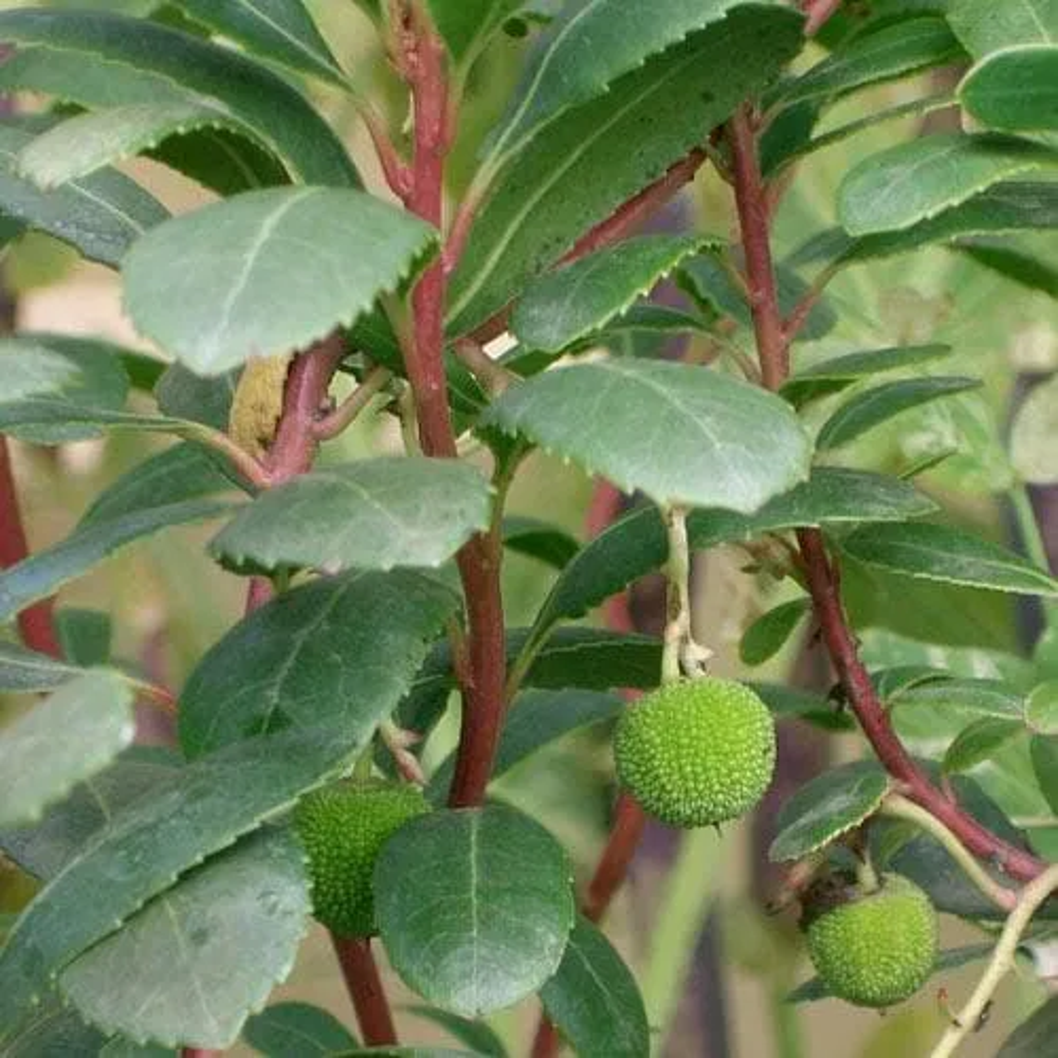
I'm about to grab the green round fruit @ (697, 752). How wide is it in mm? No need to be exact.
17mm
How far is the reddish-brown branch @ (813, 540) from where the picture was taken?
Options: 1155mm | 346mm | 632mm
346mm
